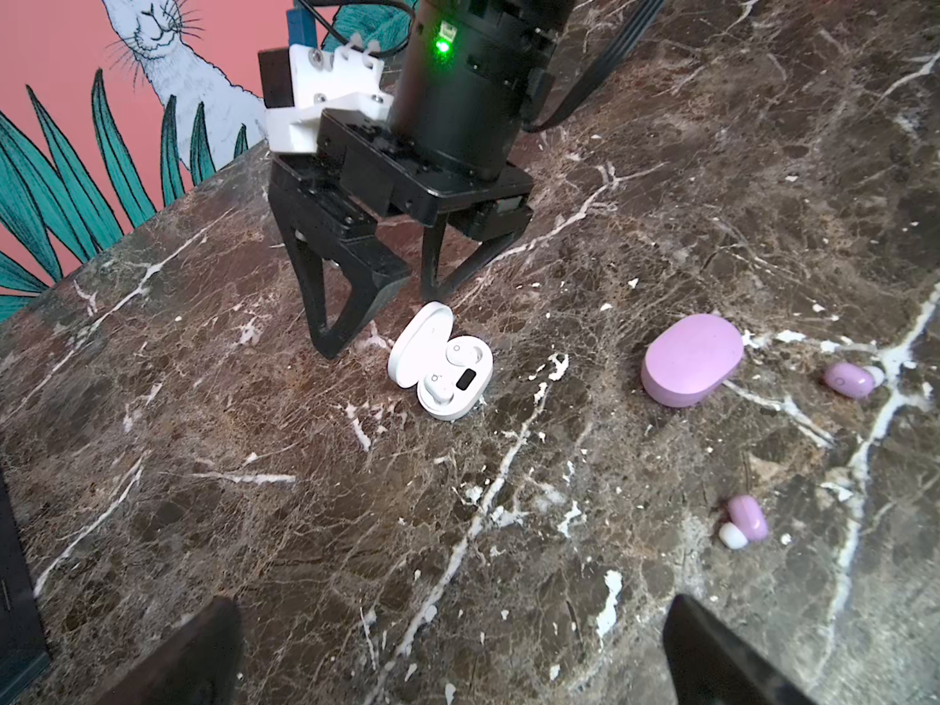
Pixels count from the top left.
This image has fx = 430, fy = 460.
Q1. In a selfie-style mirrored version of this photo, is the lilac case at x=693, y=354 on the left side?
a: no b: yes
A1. b

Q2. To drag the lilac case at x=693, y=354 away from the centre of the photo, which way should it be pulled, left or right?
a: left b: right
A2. b

